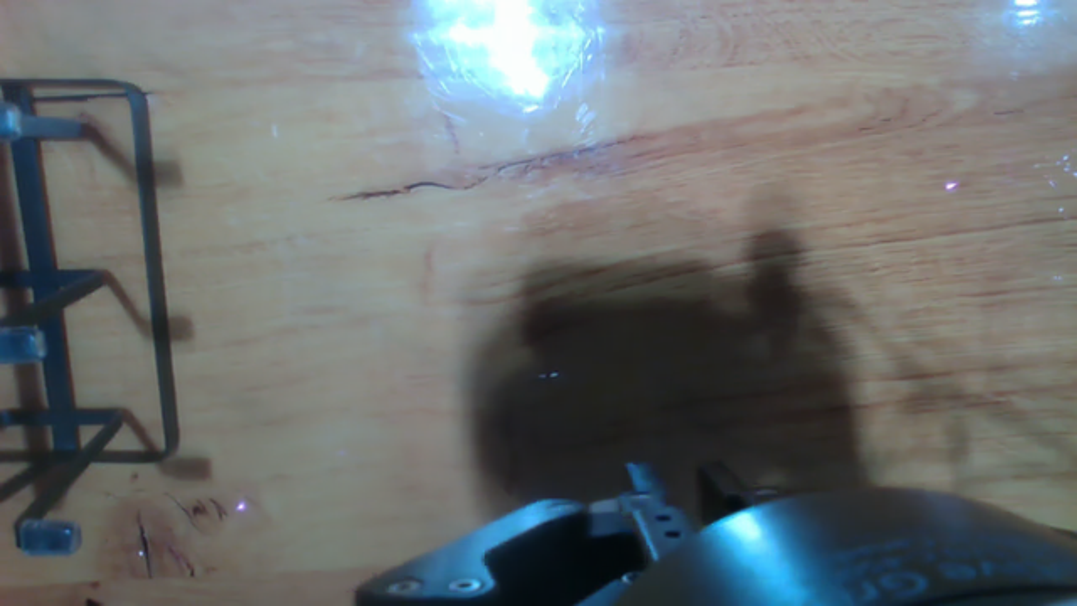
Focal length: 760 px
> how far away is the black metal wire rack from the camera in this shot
about 27.5 cm
